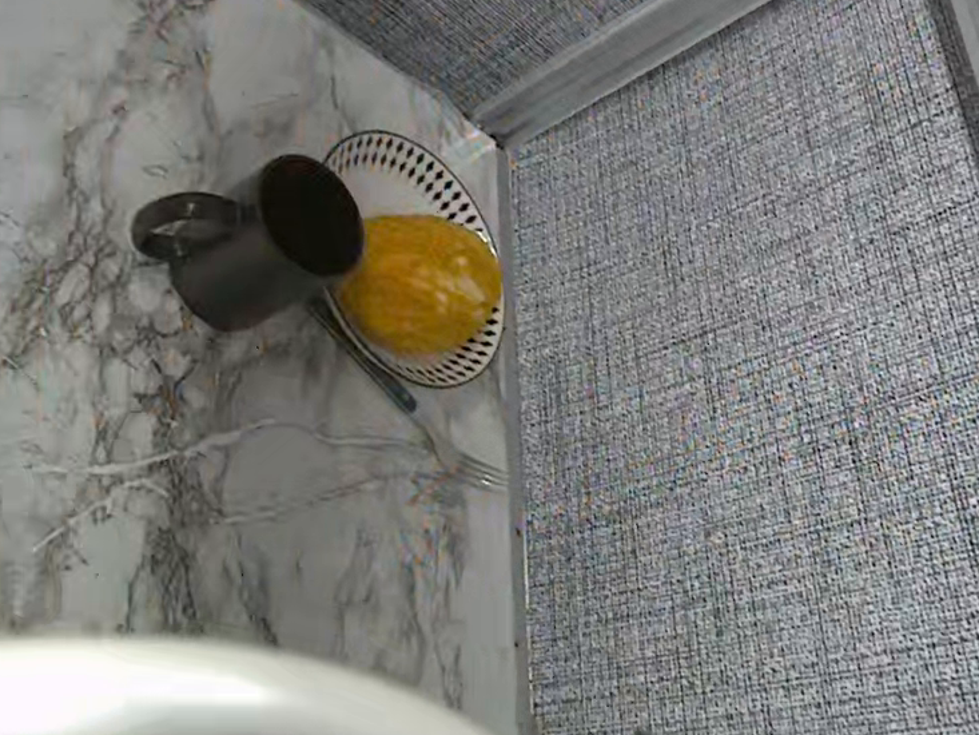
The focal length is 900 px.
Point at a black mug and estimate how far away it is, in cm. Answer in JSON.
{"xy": [255, 249], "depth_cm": 54.0}
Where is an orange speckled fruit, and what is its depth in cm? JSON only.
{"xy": [424, 287], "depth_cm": 67.3}
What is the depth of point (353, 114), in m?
0.77
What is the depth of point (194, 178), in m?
0.62
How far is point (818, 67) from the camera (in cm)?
80.5
